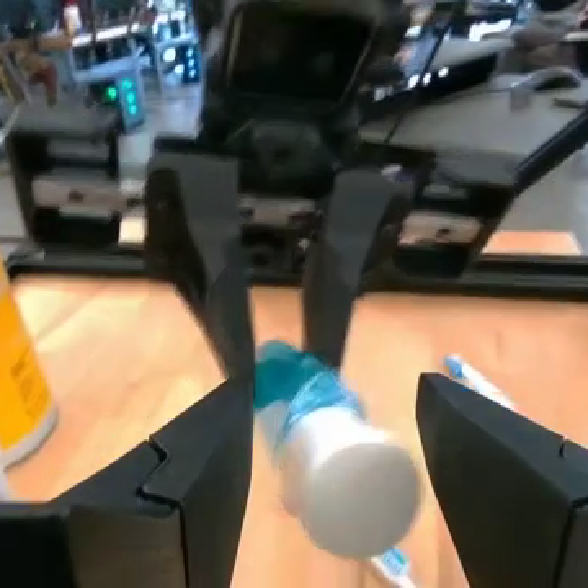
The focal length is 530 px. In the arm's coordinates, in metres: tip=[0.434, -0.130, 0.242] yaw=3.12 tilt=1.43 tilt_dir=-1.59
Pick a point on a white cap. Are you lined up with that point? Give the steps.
White cap: pixel (350, 472)
Spot straight below the gripper: (332, 398)
Error right in the image ~ 0.001 m
Error up in the image ~ -0.022 m
Image right, in the arm's axes = (cos(yaw), sin(yaw)) = (cos(3.12), sin(3.12)) = (-1.000, 0.022)
Image up, in the arm's axes = (-sin(yaw), cos(yaw)) = (-0.022, -1.000)
Move = error right * image right + error up * image up = 0.001 * (-1.000, 0.022) + (-0.022) * (-0.022, -1.000) = (-0.001, 0.022) m
Target = tip + move = (0.434, -0.130) + (-0.001, 0.022) = (0.433, -0.108) m
Distance to move = sqrt((-0.001)**2 + 0.022**2) = 0.022 m
Lined up (within 0.02 m)? 0.022 >= 0.02, so no
